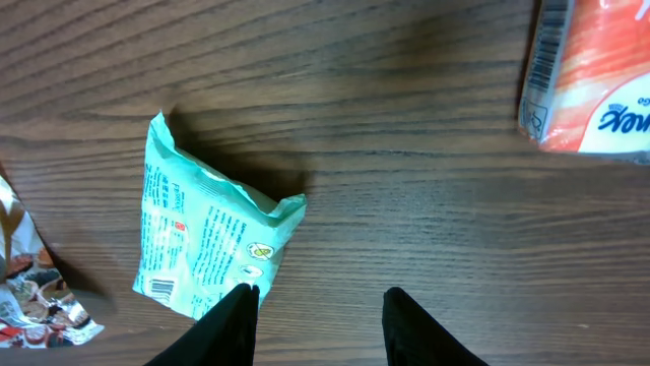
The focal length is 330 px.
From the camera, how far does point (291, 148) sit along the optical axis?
0.152 meters

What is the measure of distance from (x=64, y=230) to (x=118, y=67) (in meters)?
0.129

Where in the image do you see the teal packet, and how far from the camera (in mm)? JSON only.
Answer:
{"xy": [208, 239], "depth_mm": 151}

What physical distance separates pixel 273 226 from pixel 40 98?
14.2cm

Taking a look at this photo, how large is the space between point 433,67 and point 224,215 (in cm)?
10.2

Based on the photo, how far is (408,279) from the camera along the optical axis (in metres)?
0.173

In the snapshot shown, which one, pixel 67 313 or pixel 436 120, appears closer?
pixel 436 120

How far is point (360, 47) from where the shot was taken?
0.412 ft

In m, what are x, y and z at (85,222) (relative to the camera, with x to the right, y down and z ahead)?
(-0.148, 0.025, 0.205)

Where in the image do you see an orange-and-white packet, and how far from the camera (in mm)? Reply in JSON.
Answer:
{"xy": [595, 82], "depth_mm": 94}

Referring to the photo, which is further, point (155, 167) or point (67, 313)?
point (67, 313)

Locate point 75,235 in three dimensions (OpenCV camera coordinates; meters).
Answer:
(-0.161, 0.035, 0.213)

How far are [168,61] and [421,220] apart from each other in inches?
5.33

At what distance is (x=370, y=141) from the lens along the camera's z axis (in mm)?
142

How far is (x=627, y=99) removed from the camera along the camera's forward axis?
0.094 meters

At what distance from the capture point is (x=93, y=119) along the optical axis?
16.7 centimetres

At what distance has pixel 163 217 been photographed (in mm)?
157

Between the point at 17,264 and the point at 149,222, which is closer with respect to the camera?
the point at 149,222

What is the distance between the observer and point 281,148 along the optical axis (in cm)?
15.3
